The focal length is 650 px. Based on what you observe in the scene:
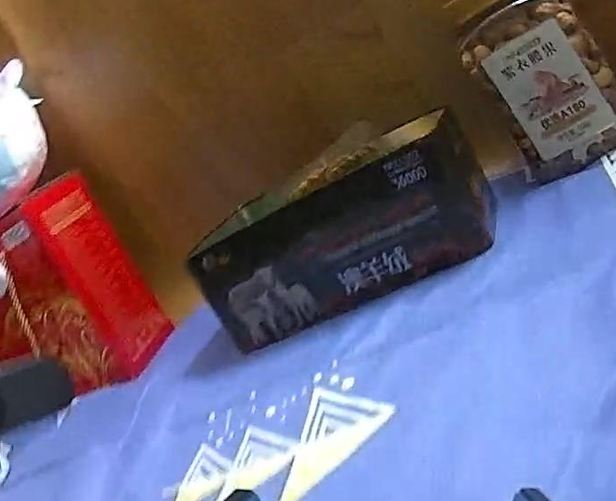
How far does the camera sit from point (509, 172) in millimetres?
549

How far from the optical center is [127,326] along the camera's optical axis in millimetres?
618

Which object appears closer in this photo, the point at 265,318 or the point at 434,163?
the point at 434,163

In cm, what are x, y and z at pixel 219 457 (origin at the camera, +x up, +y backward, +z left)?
(-11.4, -35.4, 5.1)

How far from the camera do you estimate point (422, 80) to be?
558 mm

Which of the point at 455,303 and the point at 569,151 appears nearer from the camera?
the point at 455,303

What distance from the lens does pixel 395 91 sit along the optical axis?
568 mm

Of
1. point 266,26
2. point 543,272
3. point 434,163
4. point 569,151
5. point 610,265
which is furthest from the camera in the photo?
point 266,26

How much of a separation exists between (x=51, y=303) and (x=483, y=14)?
17.43 inches

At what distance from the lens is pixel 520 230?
0.41 m

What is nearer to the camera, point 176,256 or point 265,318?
point 265,318

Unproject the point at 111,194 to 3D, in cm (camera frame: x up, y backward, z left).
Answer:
(6.2, -66.9, 20.5)

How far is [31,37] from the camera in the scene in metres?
0.61

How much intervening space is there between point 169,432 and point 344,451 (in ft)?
0.55

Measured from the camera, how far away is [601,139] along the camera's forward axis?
1.430ft

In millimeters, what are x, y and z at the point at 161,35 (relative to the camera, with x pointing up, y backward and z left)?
(201, -586, 139)

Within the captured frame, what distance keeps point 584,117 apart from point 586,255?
6.42 inches

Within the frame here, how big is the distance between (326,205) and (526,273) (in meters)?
0.14

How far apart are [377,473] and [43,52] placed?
0.55 meters

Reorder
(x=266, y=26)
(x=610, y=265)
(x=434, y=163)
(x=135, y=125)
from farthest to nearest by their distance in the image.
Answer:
(x=135, y=125), (x=266, y=26), (x=434, y=163), (x=610, y=265)

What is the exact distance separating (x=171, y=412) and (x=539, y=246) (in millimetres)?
270

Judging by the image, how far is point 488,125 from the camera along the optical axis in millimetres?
555

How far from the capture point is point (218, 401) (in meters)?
0.42
